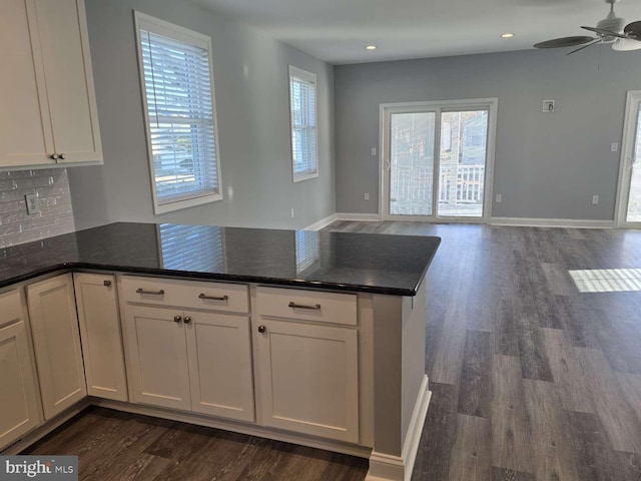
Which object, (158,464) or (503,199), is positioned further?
(503,199)

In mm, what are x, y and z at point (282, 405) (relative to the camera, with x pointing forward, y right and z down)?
(2047, -164, 718)

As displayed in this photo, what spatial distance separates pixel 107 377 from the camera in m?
2.33

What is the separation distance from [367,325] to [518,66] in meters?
6.31

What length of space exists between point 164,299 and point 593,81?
677 centimetres

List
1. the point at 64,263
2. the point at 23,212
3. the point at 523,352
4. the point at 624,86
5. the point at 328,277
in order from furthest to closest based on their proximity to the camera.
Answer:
the point at 624,86
the point at 523,352
the point at 23,212
the point at 64,263
the point at 328,277

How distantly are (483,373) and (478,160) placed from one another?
516 centimetres

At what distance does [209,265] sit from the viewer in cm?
207

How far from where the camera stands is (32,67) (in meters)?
2.22

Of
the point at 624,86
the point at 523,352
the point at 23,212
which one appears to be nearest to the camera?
the point at 23,212

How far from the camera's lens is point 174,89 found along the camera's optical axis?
3852 millimetres

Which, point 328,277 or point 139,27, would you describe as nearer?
point 328,277

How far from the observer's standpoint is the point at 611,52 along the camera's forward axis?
251 inches

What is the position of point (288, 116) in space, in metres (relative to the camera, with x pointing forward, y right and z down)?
(5.92, -0.40, -1.56)

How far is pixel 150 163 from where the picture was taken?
359cm

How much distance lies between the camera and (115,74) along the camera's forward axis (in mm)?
3217

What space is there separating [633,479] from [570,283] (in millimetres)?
2782

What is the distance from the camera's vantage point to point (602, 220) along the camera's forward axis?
6.86 m

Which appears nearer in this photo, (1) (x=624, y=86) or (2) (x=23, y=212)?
(2) (x=23, y=212)

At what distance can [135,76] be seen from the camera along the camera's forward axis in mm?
3398

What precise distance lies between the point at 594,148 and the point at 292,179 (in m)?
4.34

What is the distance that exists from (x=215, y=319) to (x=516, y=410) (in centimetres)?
158

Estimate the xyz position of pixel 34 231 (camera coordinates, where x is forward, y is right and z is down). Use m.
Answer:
(2.64, -1.61, -0.05)
